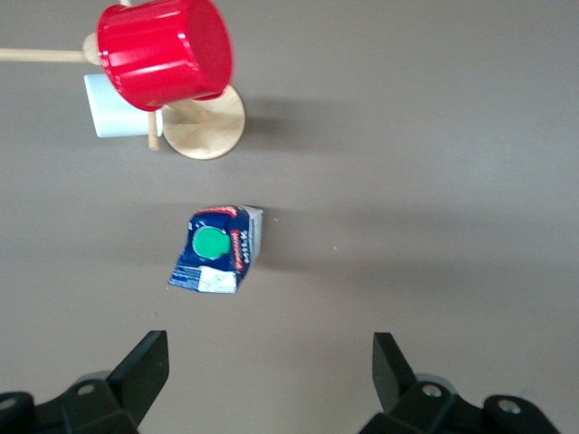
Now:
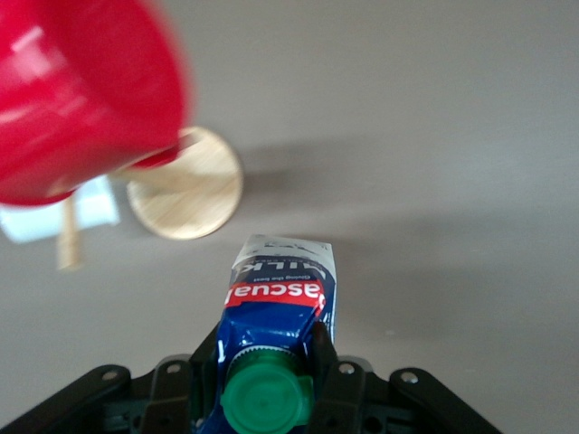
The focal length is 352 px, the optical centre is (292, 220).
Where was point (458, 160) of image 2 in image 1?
[403, 132]
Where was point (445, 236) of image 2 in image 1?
[385, 185]
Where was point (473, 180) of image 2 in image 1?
[412, 148]
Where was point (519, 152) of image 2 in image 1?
[448, 133]
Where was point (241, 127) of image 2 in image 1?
[249, 82]
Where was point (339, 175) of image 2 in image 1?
[316, 129]
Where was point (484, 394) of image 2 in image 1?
[392, 299]
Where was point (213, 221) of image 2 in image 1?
[219, 148]
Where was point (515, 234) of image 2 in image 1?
[434, 192]
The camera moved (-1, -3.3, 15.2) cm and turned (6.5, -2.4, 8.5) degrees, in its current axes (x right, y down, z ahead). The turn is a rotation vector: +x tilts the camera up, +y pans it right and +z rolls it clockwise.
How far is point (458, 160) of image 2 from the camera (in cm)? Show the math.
Match in image 1: (403, 132)
Lens distortion: small
With the camera's turn undone = (403, 132) rotated by (-6.5, 2.4, -8.5) degrees = (405, 156)
Parallax in x = 405 - 458 = -53 px
Pixels from centre = 405 - 292 = 113 px
Depth = (focal length * move right - pixels from centre * move ahead) / parallax = (352 * (-1) - 113 * 15.2) / (-53) = (-352 - 1717.6) / (-53) = -2069.6 / (-53) = 39.0 cm
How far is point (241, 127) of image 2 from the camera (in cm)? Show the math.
Match in image 1: (249, 82)
Lens distortion: small
With the camera's turn undone = (249, 82) rotated by (-6.5, 2.4, -8.5) degrees = (249, 133)
Parallax in x = 249 - 241 = 8 px, too small to triangulate
Estimated depth ≈ 39.3 cm
